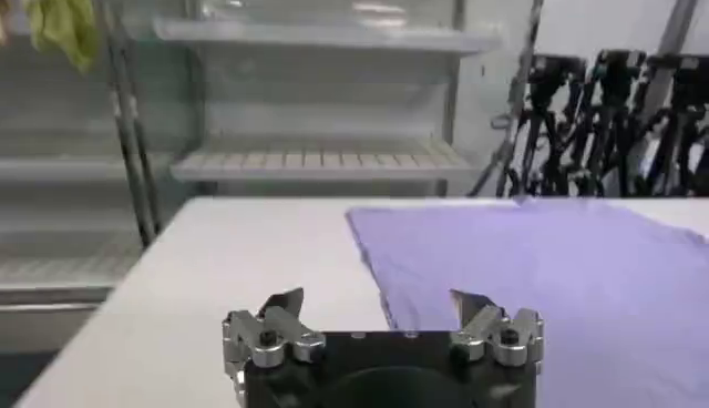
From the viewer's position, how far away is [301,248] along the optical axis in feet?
1.725

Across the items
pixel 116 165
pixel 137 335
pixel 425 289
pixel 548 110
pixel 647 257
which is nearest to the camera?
pixel 137 335

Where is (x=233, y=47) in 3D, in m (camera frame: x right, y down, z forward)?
(-0.418, -0.550, 1.239)

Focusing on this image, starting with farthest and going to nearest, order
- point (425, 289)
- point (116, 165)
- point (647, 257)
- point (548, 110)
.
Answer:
point (548, 110) → point (116, 165) → point (647, 257) → point (425, 289)

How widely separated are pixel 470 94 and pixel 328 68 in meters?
0.550

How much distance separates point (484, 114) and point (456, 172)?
442mm

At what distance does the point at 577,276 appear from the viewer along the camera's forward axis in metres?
0.490

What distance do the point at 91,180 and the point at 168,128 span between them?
24.7 cm

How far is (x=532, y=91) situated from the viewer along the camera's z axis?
1215 mm

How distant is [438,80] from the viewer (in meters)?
1.354

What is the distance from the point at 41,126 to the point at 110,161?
19.76 inches

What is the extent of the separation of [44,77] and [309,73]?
881 mm

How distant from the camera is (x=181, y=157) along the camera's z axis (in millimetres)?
1098

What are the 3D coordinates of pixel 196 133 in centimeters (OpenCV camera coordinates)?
(-56.0, -26.5, 128.3)

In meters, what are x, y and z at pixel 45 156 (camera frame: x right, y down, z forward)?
(-0.894, -0.150, 1.045)

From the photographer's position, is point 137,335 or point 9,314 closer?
point 137,335

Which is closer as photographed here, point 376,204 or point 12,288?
point 376,204

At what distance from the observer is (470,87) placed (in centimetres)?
138.9

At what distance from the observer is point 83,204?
1363 mm

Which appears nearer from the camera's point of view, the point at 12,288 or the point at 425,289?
the point at 425,289

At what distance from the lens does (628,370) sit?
34.6cm

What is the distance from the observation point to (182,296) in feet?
1.365

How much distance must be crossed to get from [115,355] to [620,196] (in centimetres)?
170.0
